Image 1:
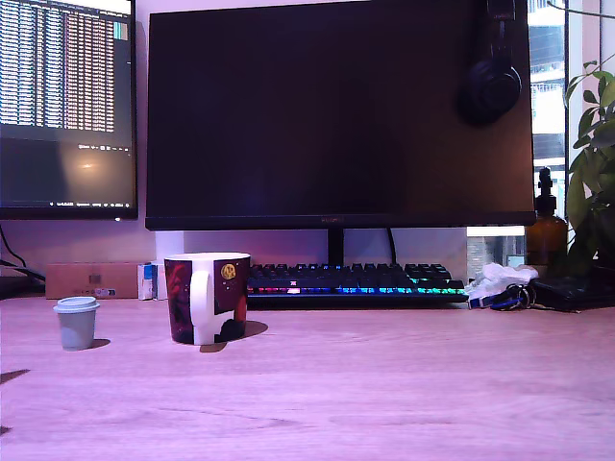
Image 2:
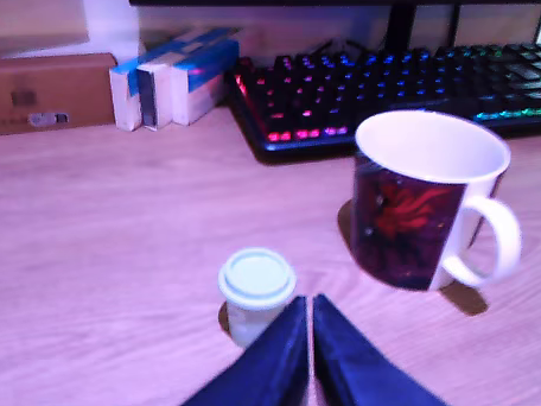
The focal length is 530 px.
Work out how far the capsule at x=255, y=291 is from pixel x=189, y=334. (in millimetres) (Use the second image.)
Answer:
49mm
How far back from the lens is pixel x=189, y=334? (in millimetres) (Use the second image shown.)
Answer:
251mm
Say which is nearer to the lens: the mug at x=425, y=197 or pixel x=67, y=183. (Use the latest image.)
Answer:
the mug at x=425, y=197
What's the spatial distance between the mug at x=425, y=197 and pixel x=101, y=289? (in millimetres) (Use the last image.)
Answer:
165mm
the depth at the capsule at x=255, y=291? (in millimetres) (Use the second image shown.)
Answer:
223mm
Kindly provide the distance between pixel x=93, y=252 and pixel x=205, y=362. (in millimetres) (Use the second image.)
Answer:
95mm
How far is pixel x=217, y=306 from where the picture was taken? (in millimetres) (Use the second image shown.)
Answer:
265mm
